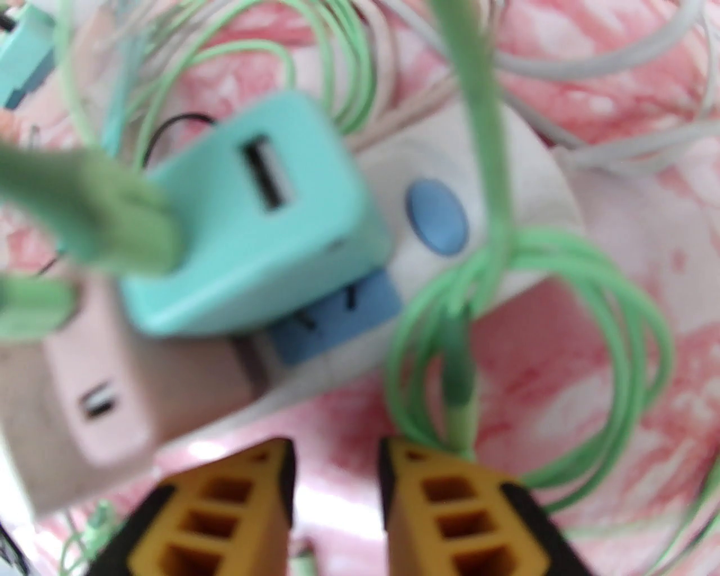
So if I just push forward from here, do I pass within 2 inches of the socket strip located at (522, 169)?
nope
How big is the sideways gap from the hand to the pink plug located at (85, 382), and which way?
left: 46 millimetres
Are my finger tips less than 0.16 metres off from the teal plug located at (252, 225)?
yep
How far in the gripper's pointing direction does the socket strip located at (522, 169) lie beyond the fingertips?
27 millimetres
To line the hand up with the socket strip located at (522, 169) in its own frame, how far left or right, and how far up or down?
right: 44 millimetres, up: 70 millimetres
